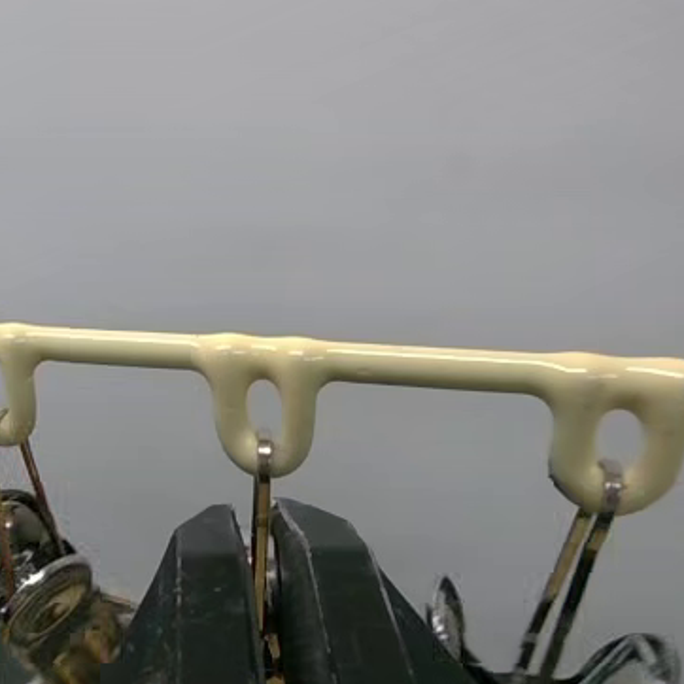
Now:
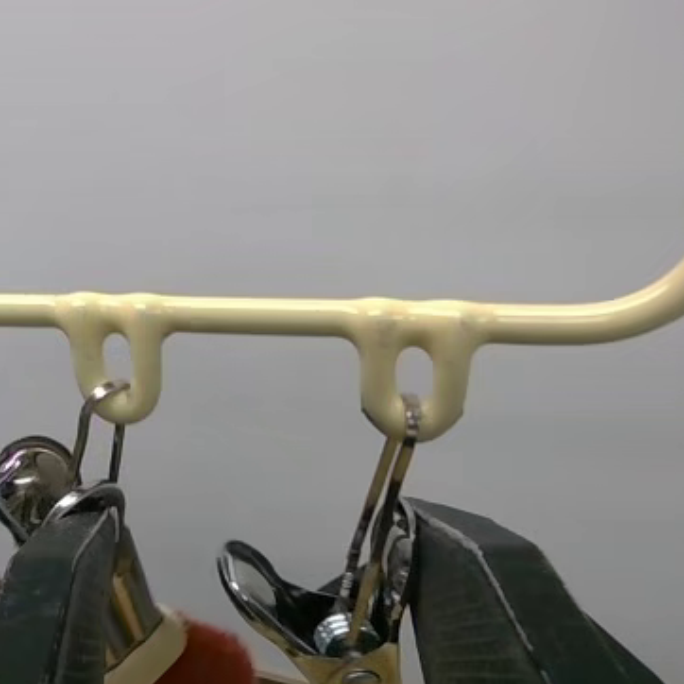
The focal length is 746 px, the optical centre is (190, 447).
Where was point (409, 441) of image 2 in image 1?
moved
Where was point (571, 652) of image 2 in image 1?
on the gripper
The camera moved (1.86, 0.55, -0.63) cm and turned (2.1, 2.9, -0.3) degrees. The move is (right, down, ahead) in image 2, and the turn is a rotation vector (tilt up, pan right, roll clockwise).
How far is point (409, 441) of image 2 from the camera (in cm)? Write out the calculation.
Match in image 1: it moved, so can't triangulate
Depth by eye ≈ 11.1 cm
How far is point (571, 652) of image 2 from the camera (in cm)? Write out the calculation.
Match in image 1: it moves with the camera, so can't triangulate
Depth by eye ≈ 6.7 cm
